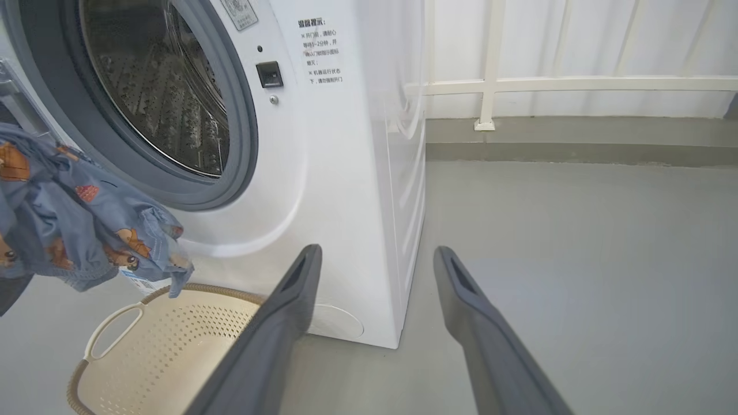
How far from the camera would you say the spot at pixel <386, 148> is, in centimetres? Roughly is fine. Format: JSON
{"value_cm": 30}
How far from the camera would you say the spot at pixel <394, 66> is, in centimetres? Roughly is fine. Format: JSON
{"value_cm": 30}
How far from the camera would you say the spot at pixel <286, 155> is, in centimetres? Roughly is fine. Format: JSON
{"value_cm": 31}
How far from the camera would you say the spot at pixel <660, 260> is, in centimetres? Roughly is fine. Format: JSON
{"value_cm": 57}
How far from the camera would you say the spot at pixel <338, 171> is, in centimetres? Roughly is fine. Format: JSON
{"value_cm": 28}
